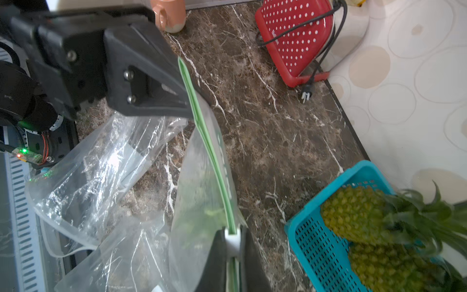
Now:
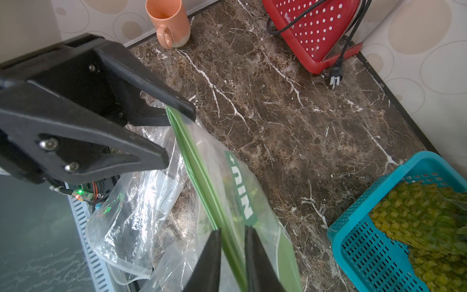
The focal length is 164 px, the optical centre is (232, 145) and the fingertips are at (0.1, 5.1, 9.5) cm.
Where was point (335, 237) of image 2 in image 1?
[290, 225]
